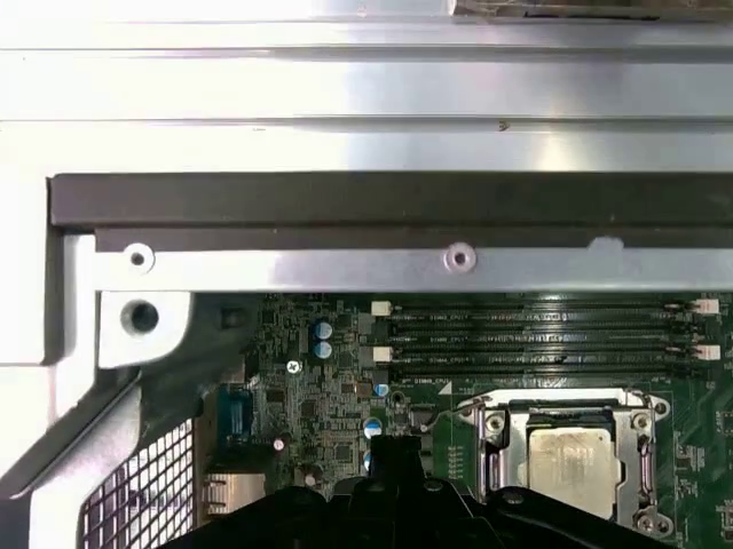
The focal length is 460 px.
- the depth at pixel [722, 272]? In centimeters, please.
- 7.0 cm
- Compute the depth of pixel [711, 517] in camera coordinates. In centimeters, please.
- 21.5 cm
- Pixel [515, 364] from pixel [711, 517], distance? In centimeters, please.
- 11.9 cm
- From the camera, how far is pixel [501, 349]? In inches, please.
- 8.5 in
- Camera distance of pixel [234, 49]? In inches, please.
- 9.8 in
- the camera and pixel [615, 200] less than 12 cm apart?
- yes
